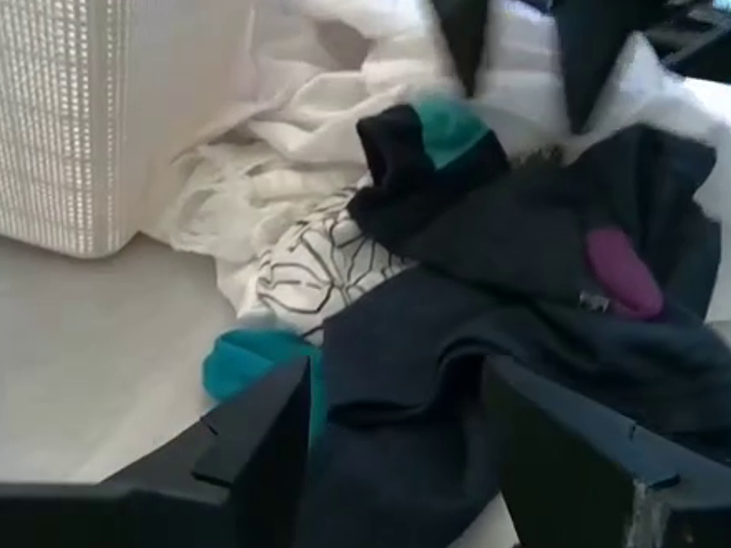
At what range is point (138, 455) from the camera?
0.217 metres

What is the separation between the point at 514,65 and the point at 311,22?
0.160m

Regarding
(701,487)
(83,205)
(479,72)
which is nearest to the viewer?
(701,487)

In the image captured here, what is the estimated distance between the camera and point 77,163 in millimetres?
280

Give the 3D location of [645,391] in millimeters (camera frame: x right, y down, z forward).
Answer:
(102, 43, 201)

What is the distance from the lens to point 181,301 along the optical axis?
300mm

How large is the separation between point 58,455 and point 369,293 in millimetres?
149

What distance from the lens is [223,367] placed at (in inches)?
9.28

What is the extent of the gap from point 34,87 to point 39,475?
18.5 cm

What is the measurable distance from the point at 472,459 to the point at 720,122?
0.828 feet

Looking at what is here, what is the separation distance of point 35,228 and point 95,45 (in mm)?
123

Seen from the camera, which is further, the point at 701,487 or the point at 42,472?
the point at 42,472

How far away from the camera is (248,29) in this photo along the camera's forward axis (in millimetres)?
376

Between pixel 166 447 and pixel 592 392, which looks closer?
pixel 166 447

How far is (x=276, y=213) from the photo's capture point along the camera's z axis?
308 millimetres

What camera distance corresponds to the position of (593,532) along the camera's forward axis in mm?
66

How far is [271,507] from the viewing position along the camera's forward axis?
0.075 meters

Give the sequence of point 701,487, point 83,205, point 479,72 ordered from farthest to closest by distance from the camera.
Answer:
point 83,205
point 479,72
point 701,487

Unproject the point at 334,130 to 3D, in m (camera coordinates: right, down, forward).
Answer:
(-0.018, -0.083, 0.315)

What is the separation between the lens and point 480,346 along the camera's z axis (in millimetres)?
203

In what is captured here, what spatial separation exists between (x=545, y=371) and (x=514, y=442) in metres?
0.129

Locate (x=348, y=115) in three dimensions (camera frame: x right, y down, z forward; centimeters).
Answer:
(-1.1, -9.1, 31.2)

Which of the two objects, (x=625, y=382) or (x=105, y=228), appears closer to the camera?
(x=625, y=382)
